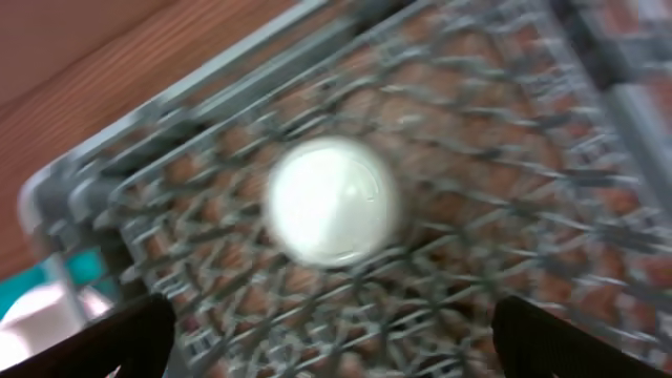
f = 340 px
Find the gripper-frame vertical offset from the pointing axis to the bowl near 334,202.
Go 4.2 cm down.

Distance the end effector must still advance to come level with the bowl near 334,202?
Around 15.1 cm to go.

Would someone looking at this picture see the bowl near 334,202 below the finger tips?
No.

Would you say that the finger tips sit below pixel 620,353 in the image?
No.

